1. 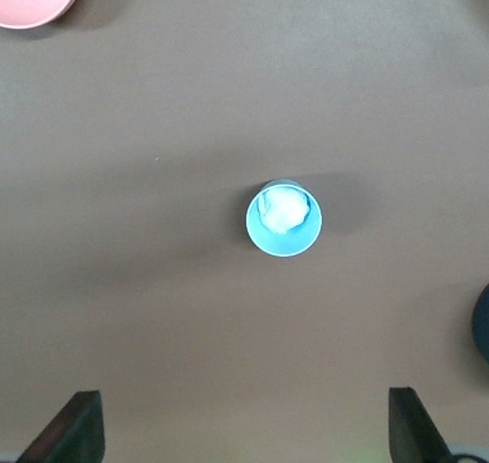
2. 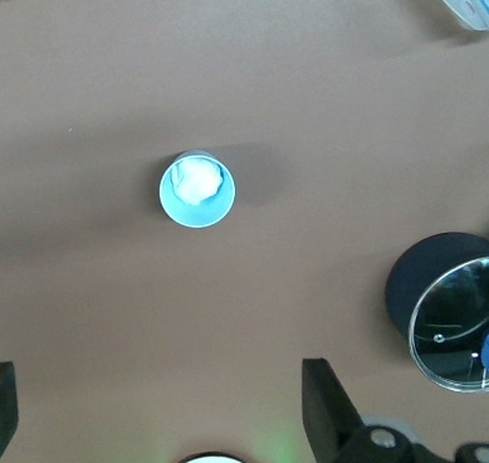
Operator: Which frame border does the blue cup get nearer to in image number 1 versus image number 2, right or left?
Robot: Right.
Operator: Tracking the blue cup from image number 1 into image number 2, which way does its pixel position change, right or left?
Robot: Left.
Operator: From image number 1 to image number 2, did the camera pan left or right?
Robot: Right.
